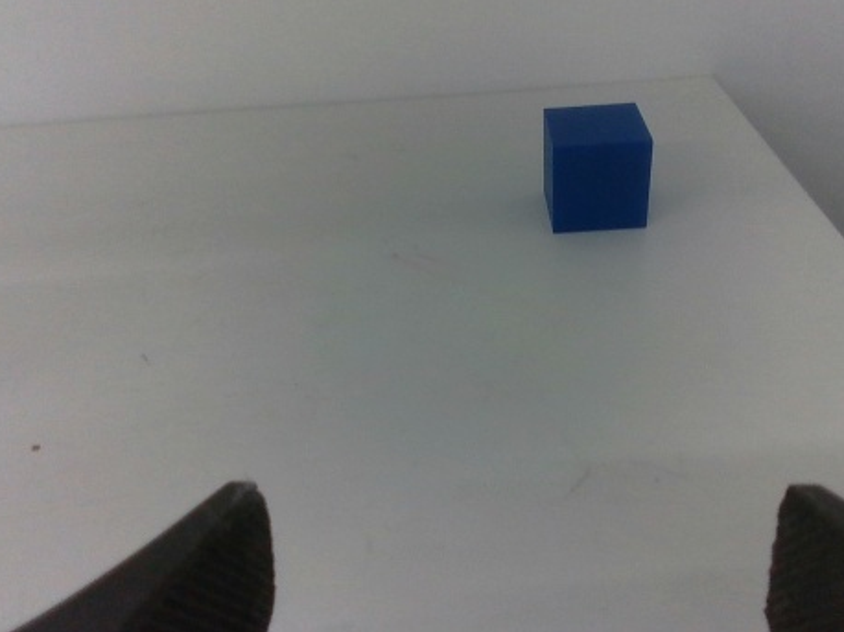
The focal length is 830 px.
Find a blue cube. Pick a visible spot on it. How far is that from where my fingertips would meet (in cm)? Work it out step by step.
Where the fingertips would meet: at (518, 546), depth ≈ 11.9 cm
Blue cube: at (596, 133), depth ≈ 43.0 cm
Forward = object depth - fingertip depth = 43.0 - 11.9 = 31.1 cm
Right of the fingertips ≈ 5.9 cm
Down from the fingertips ≈ -12.9 cm
Distance = √(forward² + right² + down²) = √(31.1² + 5.9² + (-12.9)²) = 34.2 cm
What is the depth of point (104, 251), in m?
0.463
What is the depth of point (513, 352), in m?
0.368
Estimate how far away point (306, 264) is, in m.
0.439
